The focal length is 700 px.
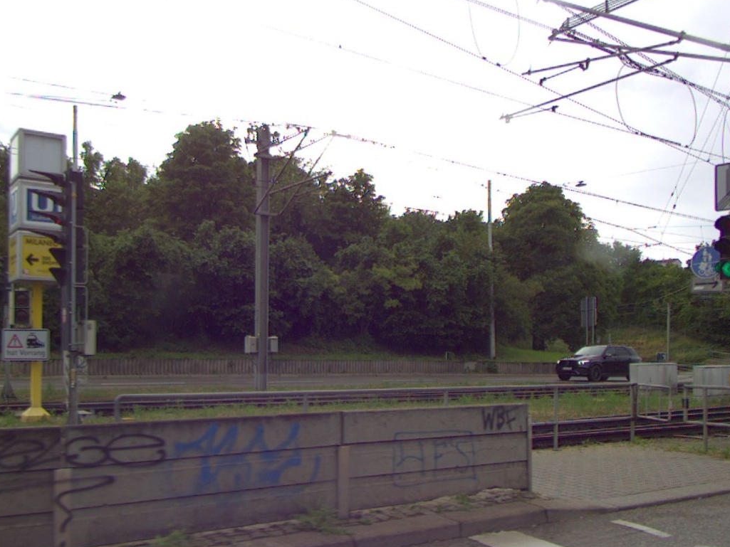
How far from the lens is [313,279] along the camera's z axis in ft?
109

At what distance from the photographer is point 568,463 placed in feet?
27.1

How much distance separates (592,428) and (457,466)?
700 cm

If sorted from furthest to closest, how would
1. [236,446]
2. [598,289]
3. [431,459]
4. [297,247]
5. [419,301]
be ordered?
[598,289] → [419,301] → [297,247] → [431,459] → [236,446]

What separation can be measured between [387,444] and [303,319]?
30910 mm

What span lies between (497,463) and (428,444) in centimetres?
89

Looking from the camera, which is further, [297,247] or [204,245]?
[297,247]

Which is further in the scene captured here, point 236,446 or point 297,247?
point 297,247

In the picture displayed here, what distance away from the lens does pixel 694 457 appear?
30.1ft

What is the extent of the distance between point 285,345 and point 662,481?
1066 inches

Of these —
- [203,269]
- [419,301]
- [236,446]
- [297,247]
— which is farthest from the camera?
[419,301]

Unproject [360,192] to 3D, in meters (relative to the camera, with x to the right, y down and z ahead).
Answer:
(-0.40, -5.49, 50.99)

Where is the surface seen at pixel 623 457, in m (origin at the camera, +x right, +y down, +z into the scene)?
(3.16, 2.19, 8.92)

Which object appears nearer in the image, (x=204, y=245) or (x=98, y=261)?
(x=98, y=261)

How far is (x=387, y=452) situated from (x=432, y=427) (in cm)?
53

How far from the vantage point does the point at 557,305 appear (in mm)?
54260

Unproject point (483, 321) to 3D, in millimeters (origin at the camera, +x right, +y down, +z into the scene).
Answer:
(7246, 2950, 44582)

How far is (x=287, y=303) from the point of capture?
113 ft

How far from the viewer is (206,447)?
462 centimetres

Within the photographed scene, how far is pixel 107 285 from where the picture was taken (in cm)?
2801

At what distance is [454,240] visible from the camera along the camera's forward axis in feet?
142

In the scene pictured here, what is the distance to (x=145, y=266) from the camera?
2916cm

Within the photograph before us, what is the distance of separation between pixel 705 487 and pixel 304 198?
4311 cm
